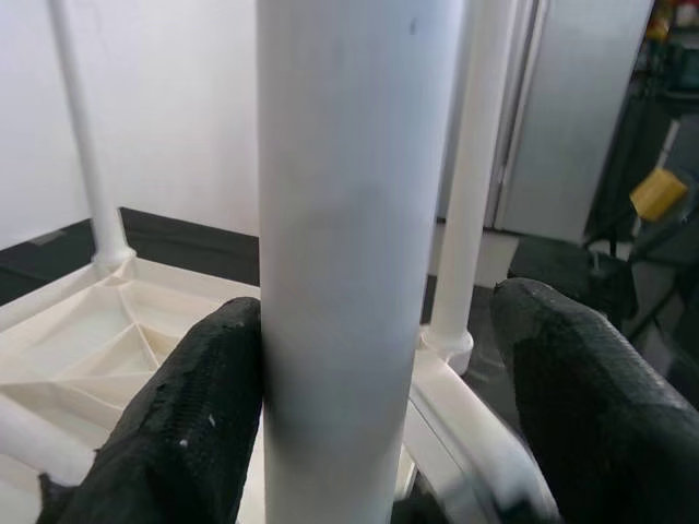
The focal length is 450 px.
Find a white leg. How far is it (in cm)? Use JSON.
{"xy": [357, 71], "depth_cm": 6.4}
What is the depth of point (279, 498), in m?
0.10
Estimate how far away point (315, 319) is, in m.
0.08
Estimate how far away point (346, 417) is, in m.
0.08
